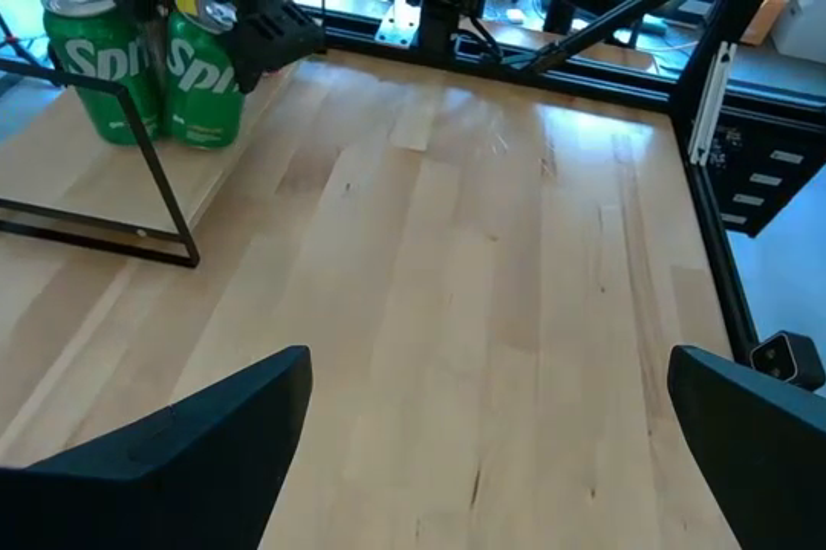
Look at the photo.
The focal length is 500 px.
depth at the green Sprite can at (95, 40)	386 millimetres
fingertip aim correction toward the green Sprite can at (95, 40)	282 millimetres left / 102 millimetres up
